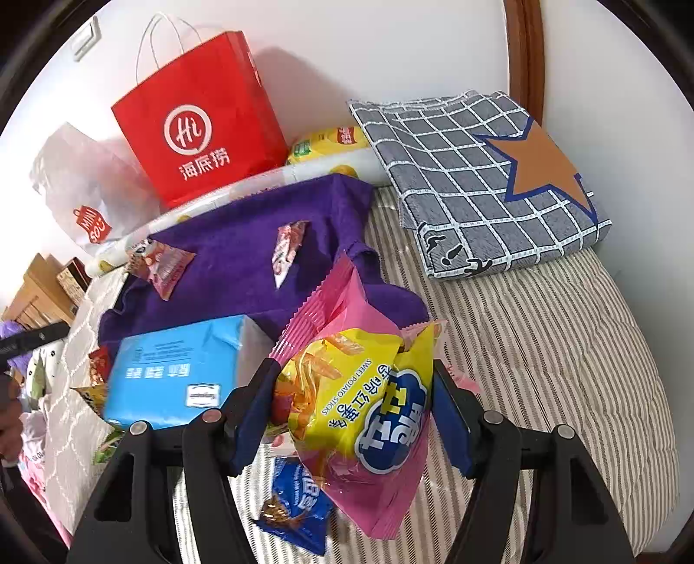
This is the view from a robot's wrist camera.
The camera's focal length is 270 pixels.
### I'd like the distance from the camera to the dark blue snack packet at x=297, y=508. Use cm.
It's 12.3 centimeters away.

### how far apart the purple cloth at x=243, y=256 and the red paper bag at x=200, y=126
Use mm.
~214 millimeters

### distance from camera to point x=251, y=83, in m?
Point x=251, y=83 sits about 0.257 meters away.

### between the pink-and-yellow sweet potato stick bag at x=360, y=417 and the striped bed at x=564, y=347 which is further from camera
The striped bed sits farther back.

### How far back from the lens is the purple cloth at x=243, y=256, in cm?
Looks like 29.9 centimeters.

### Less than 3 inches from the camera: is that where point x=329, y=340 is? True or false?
false

